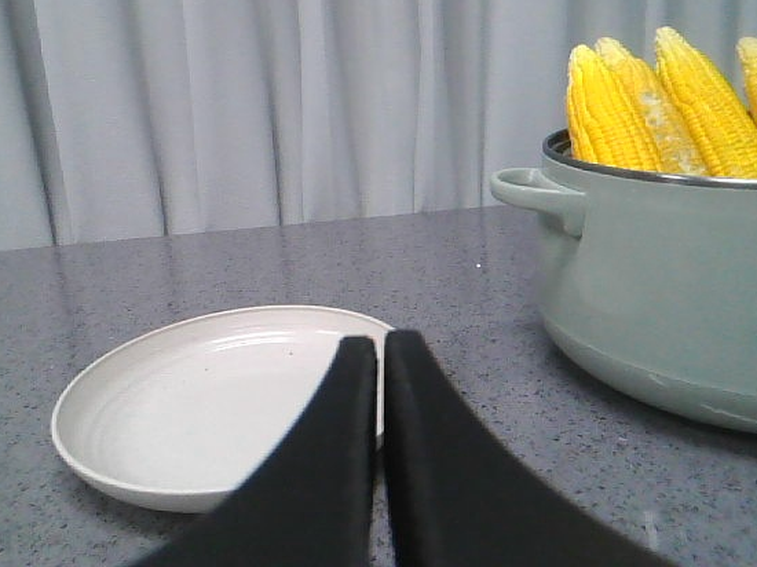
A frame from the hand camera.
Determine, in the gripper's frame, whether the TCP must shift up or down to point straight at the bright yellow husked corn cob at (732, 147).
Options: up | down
down
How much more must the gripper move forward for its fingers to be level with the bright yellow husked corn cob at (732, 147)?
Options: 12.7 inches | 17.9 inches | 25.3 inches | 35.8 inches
12.7 inches
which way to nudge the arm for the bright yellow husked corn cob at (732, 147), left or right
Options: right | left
right
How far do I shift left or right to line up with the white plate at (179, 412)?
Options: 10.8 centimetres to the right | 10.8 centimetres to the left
10.8 centimetres to the left
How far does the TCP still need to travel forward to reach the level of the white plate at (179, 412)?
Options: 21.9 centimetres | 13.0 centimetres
21.9 centimetres
